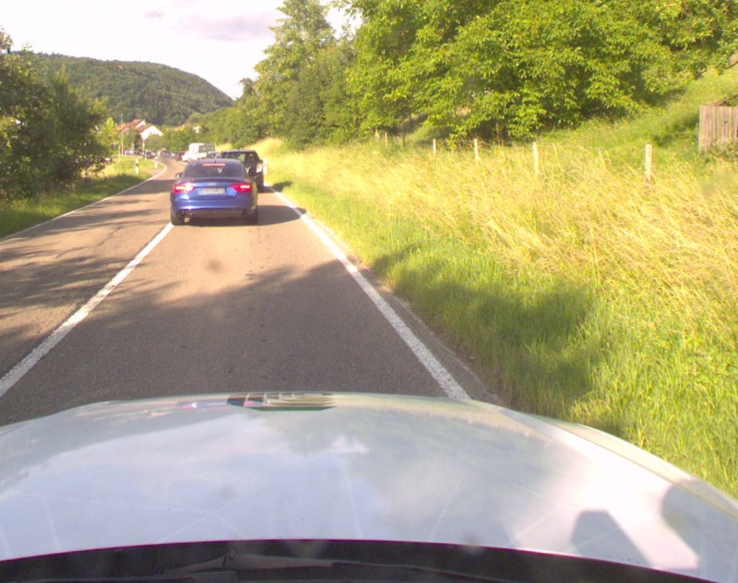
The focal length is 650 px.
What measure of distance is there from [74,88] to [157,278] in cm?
2305

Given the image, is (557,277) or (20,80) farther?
(20,80)

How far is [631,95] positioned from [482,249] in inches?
682

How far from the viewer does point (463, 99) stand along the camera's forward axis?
67.9 ft

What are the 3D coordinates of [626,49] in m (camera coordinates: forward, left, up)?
(18.60, -7.22, 6.78)

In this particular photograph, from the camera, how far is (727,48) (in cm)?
1161

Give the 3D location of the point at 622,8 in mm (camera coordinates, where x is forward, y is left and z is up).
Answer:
(19485, -7583, 8410)

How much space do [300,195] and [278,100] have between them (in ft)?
105

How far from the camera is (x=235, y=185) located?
12436 mm

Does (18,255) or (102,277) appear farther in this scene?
(18,255)

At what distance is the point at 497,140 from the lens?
2225 cm

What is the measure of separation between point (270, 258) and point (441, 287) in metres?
3.11

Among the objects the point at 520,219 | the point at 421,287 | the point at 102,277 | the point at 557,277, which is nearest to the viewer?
the point at 557,277

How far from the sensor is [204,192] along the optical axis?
40.4 ft

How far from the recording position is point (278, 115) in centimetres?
5389

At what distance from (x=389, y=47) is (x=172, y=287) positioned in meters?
15.8

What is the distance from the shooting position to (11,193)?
1767 cm

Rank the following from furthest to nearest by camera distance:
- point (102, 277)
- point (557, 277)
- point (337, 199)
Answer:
1. point (337, 199)
2. point (102, 277)
3. point (557, 277)

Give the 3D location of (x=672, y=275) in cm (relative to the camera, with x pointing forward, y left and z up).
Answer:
(605, -252, 19)

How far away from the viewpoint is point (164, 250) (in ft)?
32.4

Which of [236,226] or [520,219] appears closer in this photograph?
[520,219]

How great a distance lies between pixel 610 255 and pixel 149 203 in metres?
15.0

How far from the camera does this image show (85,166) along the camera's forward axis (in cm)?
2592
